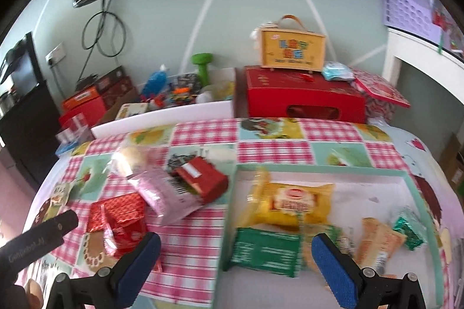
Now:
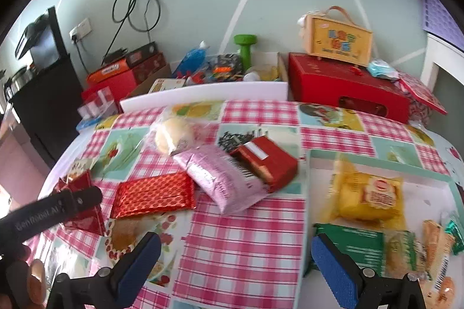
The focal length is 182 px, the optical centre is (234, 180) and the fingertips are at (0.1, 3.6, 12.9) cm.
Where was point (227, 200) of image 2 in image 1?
[163, 213]
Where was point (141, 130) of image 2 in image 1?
[108, 156]
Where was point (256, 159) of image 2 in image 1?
[191, 178]
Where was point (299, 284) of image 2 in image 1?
[216, 279]
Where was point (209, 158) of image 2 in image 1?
[152, 180]
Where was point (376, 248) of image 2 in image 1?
[293, 249]
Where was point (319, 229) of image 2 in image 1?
[240, 232]
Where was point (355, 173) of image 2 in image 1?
[267, 184]
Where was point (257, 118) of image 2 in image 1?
[201, 138]
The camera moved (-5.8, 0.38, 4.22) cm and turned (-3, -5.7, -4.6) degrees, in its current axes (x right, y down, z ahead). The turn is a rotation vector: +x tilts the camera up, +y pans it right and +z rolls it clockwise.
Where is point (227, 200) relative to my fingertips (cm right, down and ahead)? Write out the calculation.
In image 1: (163, 213)
Lens distortion: too large to triangulate
Depth by eye: about 16.3 cm
Right of the camera = (x - centre x) * depth / focal length = (227 - 234) * 16.3 / 182 = -0.6 cm
Down from the camera = (y - centre y) * depth / focal length = (200 - 180) * 16.3 / 182 = 1.8 cm
From the fingertips = (right, down, depth) - fingertips = (-0.6, 1.8, 16.3) - (0.1, 3.6, 12.9) = (-0.7, -1.8, 3.4) cm
If I closed now, would that point be between the fingertips? no
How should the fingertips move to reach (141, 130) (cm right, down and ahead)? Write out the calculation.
In image 1: (108, 156)
Lens distortion: too large to triangulate
Depth by eye: about 29.2 cm
Right of the camera: about -17.0 cm
Down from the camera: about -9.0 cm
From the fingertips = (right, down, depth) - fingertips = (-17.0, -9.0, 29.2) - (0.1, 3.6, 12.9) = (-17.1, -12.6, 16.3) cm
If I closed now, would that point be between the fingertips? no
